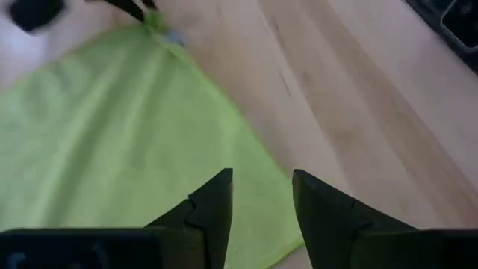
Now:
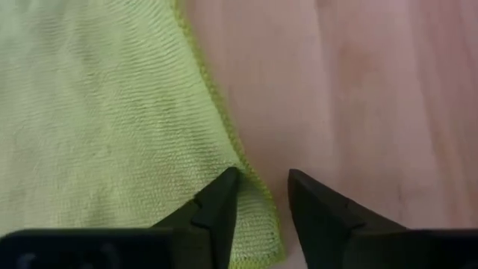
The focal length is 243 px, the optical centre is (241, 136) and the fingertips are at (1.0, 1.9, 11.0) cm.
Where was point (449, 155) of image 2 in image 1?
[426, 184]
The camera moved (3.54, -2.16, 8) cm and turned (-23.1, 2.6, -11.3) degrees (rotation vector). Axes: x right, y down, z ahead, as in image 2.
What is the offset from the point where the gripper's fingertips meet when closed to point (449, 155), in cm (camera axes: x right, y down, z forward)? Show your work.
Same point in image 1: (426, 184)
Lens distortion: small
Corrected for the turn = (426, 184) rotated by (23.1, -2.6, 11.3) degrees = (402, 118)
Shift in x = 402 - 449 = -47 px
Pixels from centre = 402 - 241 = 161 px
Depth = (focal length × move right - pixels from centre × move ahead) / shift = (243 × 3.54 - 161 × 8) / (-47) = (860.22 - 1288) / (-47) = -427.78 / (-47) = 9.1 cm
Right of the camera ≈ 8.0 cm
Down from the camera ≈ 0.7 cm
From the fingertips = (right, down, depth) - fingertips = (8.0, 0.7, 9.1) - (1.0, 1.9, 11.0) = (7.0, -1.2, -1.9) cm
Between the fingers? no
